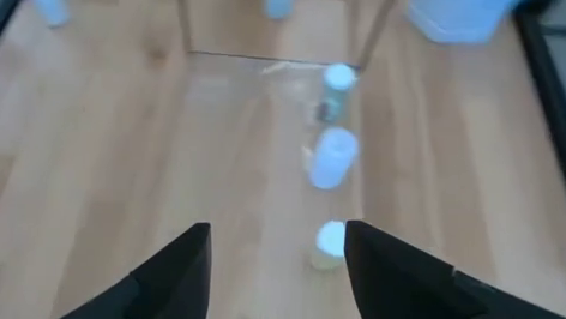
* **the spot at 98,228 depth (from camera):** 15.0 inches
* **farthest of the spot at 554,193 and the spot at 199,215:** the spot at 554,193
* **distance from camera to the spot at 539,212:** 17.4 inches
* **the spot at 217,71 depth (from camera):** 17.5 inches
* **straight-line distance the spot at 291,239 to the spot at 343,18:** 14.1 inches
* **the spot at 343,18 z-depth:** 22.5 inches
